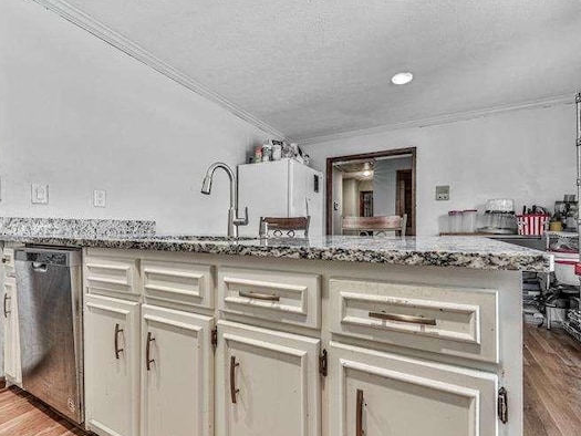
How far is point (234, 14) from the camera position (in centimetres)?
225

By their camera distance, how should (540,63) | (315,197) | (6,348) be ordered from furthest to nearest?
(315,197), (540,63), (6,348)

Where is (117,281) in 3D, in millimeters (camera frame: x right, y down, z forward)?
(-624, 232, 1217)

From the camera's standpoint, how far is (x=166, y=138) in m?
2.95

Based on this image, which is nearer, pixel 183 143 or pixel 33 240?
pixel 33 240

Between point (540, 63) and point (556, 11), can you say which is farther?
point (540, 63)

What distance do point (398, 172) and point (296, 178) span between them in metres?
3.60

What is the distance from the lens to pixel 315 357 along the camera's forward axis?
2.69 ft

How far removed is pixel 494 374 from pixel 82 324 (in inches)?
55.8

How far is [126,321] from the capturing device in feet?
3.89

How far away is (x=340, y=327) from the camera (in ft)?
2.59

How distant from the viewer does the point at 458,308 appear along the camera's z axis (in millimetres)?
655

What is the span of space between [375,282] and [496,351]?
261 mm

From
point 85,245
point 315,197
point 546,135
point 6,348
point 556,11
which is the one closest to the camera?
point 85,245

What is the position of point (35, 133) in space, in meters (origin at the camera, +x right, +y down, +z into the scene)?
(-1.51, -0.50, 2.04)

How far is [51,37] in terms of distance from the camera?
2136 millimetres

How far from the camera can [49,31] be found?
2.13 m

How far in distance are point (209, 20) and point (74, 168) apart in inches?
52.7

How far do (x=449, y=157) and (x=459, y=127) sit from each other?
362mm

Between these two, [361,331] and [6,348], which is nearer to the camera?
[361,331]

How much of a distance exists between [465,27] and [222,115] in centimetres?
241

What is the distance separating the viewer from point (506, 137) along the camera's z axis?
3717 millimetres

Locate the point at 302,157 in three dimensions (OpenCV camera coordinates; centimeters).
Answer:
(17, -80, 446)
